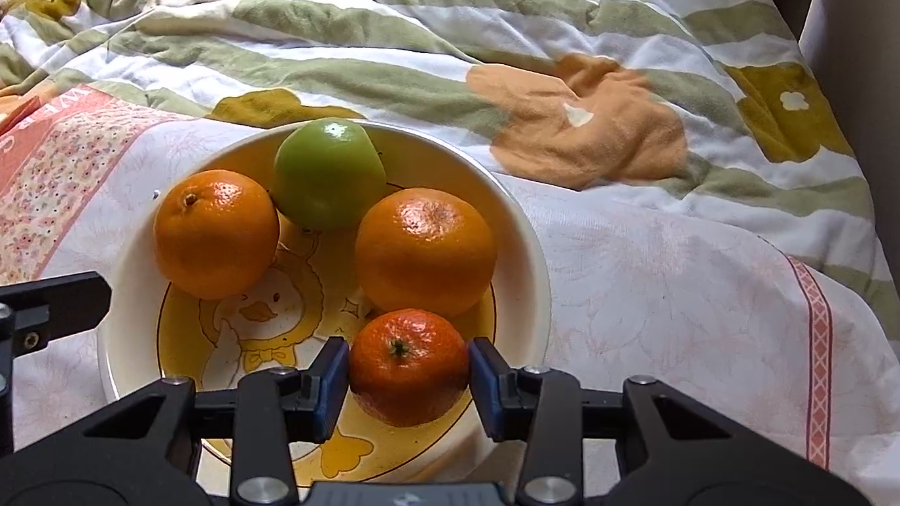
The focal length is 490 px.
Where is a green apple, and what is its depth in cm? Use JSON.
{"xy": [328, 175], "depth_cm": 21.5}
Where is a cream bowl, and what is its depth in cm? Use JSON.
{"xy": [535, 249], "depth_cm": 20.0}
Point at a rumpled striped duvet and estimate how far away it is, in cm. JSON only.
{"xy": [397, 27], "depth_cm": 66.5}
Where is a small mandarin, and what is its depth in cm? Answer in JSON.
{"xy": [407, 353], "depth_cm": 12.6}
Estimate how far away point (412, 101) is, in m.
0.562
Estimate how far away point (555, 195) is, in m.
0.271
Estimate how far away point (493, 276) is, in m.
0.211
